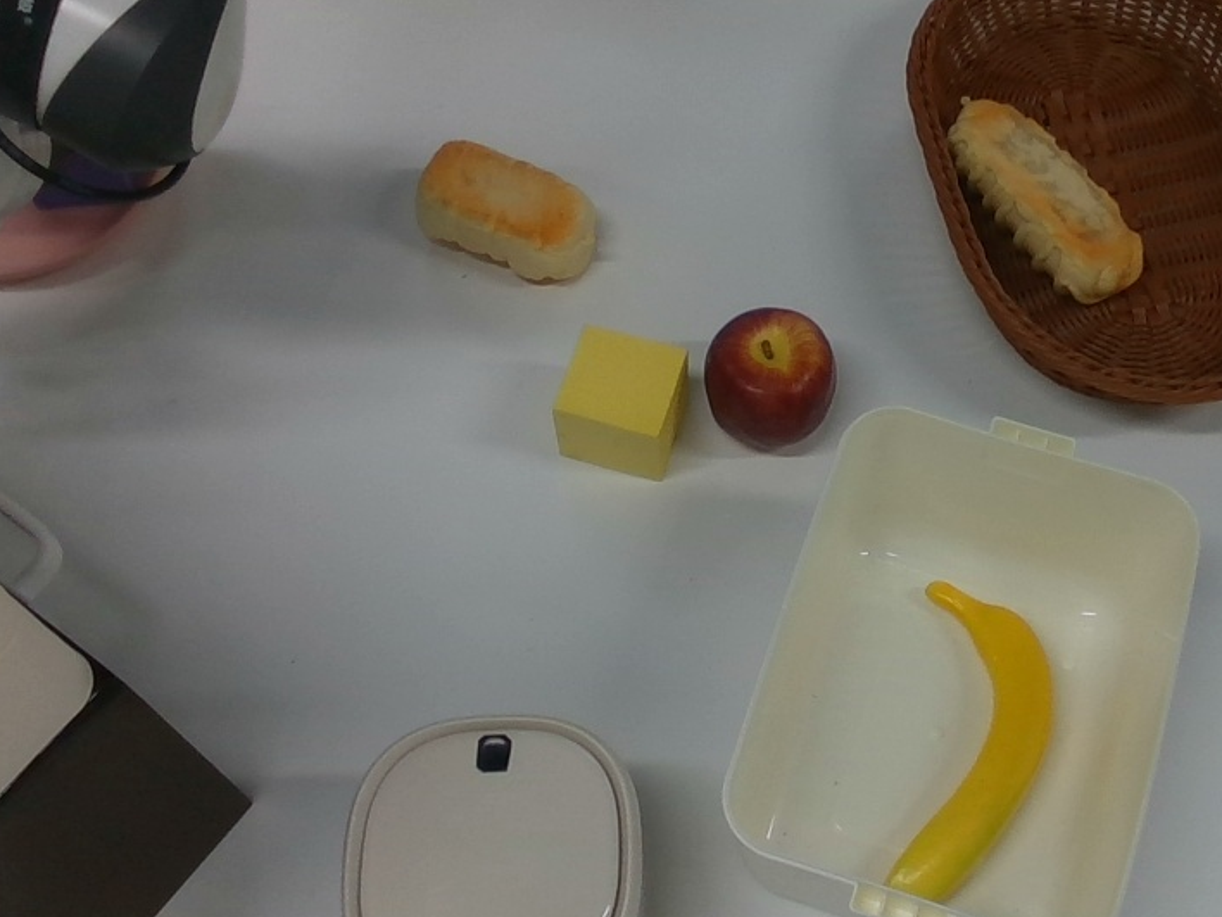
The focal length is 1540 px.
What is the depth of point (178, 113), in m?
0.671
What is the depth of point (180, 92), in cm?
66.6
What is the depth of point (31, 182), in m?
0.777
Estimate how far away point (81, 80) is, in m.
0.653
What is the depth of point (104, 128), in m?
0.668
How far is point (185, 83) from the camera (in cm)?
66.5
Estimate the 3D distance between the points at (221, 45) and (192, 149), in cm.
5.1
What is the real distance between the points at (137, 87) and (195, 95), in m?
0.025
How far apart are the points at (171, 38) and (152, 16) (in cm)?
1.2
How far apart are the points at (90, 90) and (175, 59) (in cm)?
3.8
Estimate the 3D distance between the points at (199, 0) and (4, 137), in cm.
14.4
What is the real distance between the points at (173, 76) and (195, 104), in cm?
1.8
